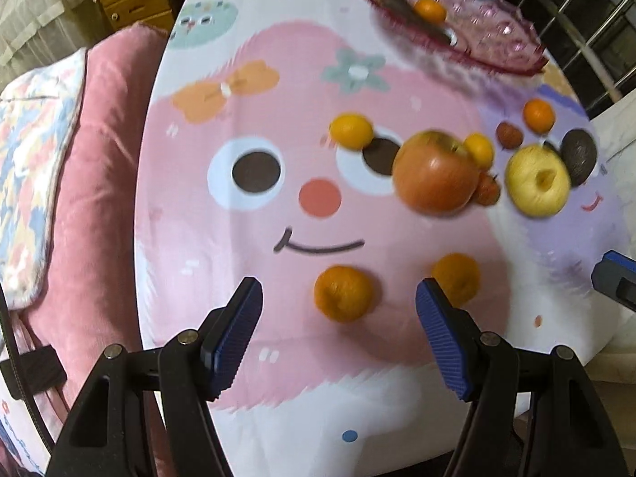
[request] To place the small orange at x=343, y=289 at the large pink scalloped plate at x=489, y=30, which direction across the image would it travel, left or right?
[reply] Right
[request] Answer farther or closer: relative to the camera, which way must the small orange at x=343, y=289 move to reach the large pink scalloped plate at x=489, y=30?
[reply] Farther
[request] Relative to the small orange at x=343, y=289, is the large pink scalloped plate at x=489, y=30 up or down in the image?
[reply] Up
